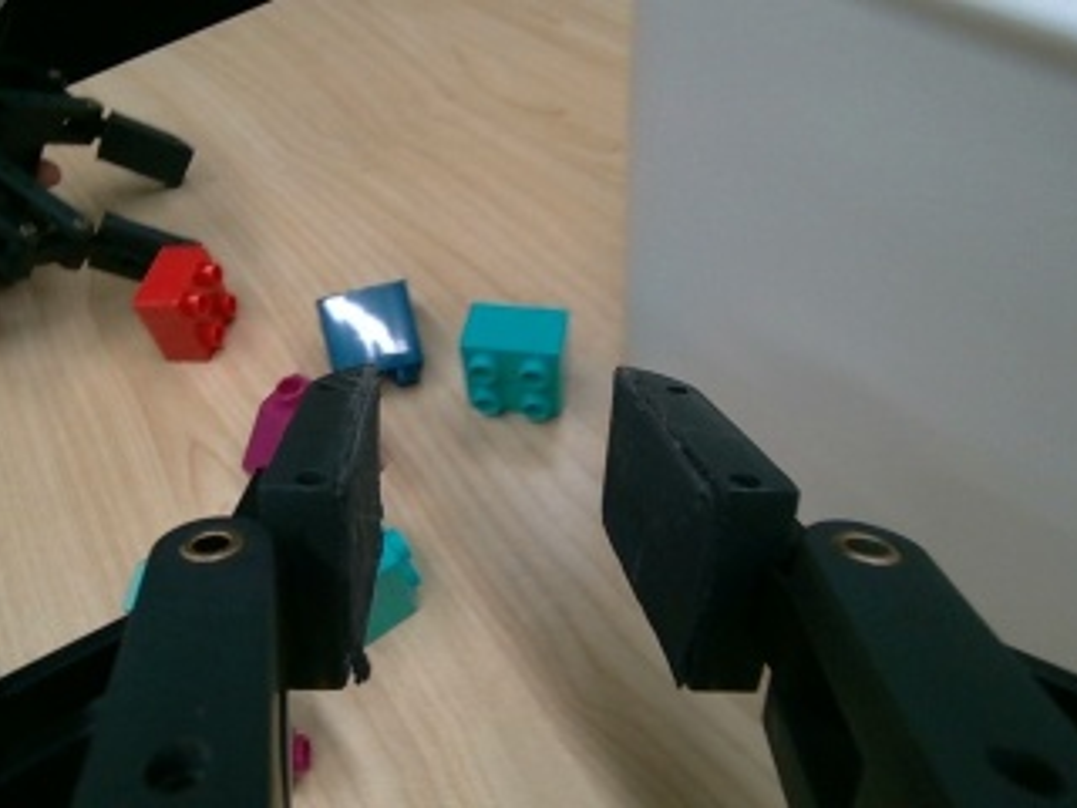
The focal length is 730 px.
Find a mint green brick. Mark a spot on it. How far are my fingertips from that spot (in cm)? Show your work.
Where the fingertips would meet: at (493, 446), depth ≈ 11.2 cm
Mint green brick: at (513, 334), depth ≈ 22.5 cm
Ahead = object depth - fingertip depth = 22.5 - 11.2 = 11.3 cm
Right of the fingertips ≈ 1.5 cm
Down from the fingertips ≈ -2.8 cm
Straight-line distance = sqrt(ahead^2 + right^2 + down^2) = sqrt(11.3^2 + 1.5^2 + (-2.8)^2) = 11.7 cm
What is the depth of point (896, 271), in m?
0.118
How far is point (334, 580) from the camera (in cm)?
7.7
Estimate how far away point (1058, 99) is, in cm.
8.5
